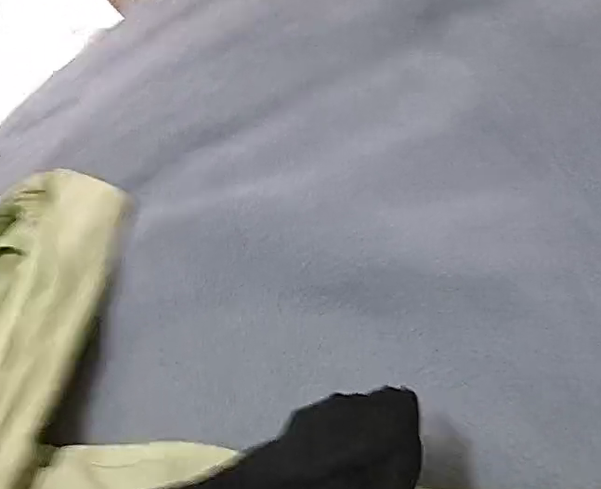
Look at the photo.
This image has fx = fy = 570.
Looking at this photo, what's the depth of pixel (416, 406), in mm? 126 millimeters
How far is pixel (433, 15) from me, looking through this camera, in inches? 12.0 inches
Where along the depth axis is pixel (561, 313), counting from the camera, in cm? 13.6 centimeters
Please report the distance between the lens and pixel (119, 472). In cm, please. 17.3 centimeters
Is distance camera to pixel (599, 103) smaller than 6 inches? no
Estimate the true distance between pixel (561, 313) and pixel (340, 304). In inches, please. 2.7 inches
